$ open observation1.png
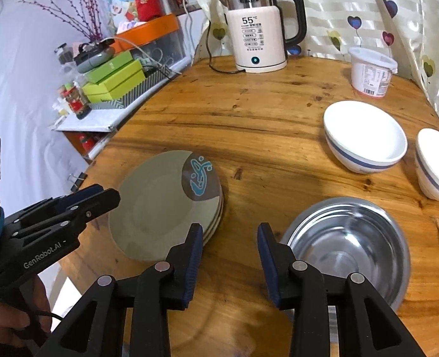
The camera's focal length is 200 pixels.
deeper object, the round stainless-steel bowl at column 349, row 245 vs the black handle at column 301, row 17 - the black handle
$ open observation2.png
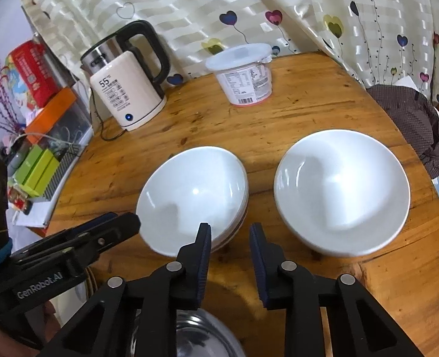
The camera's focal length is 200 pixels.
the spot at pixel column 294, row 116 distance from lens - 272 mm
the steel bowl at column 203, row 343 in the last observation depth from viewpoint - 132 mm
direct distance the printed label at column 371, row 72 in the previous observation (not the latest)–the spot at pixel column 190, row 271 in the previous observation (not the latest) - 436 mm
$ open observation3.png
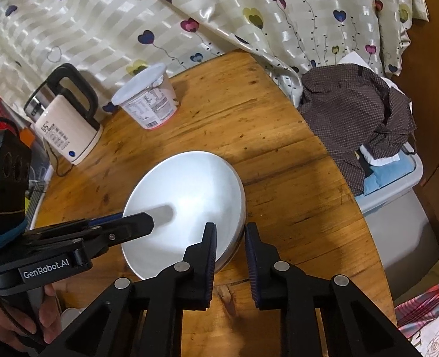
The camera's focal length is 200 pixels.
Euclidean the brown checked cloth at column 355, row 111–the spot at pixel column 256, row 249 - 500 mm
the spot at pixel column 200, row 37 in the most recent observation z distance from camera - 441 mm
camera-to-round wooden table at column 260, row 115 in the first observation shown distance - 325 mm
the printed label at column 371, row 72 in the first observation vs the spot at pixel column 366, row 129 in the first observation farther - the printed label at column 371, row 72 in the first observation
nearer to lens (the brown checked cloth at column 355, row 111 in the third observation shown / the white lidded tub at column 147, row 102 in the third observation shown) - the white lidded tub
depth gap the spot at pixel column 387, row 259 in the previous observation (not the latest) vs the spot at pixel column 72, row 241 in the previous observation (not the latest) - 27 mm
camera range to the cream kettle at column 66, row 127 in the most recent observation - 365 mm
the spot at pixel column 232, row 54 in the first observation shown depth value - 616 mm
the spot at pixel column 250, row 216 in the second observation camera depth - 202 mm
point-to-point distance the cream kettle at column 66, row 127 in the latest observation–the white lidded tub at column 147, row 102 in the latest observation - 275 mm
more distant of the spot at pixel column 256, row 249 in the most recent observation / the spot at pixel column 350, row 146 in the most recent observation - the spot at pixel column 350, row 146 in the most recent observation
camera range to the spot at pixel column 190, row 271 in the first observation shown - 78 mm
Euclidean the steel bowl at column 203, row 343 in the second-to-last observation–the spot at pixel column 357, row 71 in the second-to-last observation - 709 mm
